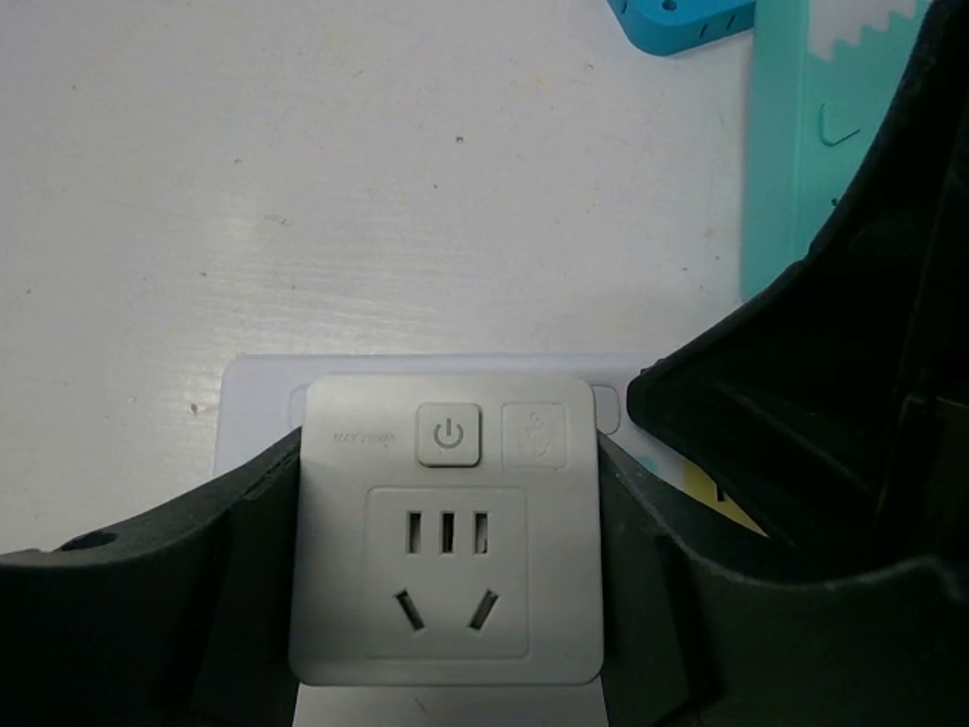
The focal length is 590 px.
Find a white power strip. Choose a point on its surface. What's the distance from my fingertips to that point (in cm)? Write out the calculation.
Where the fingertips would meet: at (458, 438), depth ~ 14.9 cm
White power strip: at (448, 538), depth ~ 11.3 cm
Forward = object depth - fingertip depth = 11.3 - 14.9 = -3.6 cm
Right of the fingertips ~ 0.0 cm
Down from the fingertips ~ 1.5 cm
Distance = sqrt(forward**2 + right**2 + down**2) = sqrt((-3.6)**2 + 0.0**2 + 1.5**2) = 3.9 cm
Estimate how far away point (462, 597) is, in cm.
10.9
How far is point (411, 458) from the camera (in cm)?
11.5
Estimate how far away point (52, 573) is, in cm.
5.2
